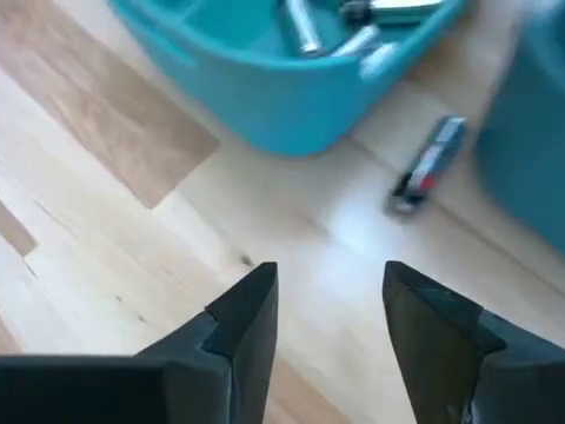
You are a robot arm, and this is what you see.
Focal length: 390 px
Q1. How wide is the dark battery, so I know how far to open the claw?
A1. Roughly 0.014 m.

Q2. Pick the nearer of the teal plastic bin at column 290, row 100 and the dark battery.
A2. The teal plastic bin is closer to the camera.

Q3. Taking depth into account, what's the distance between the teal plastic bin at column 290, row 100 and the dark battery at column 418, row 181?
A3. roughly 0.080 m

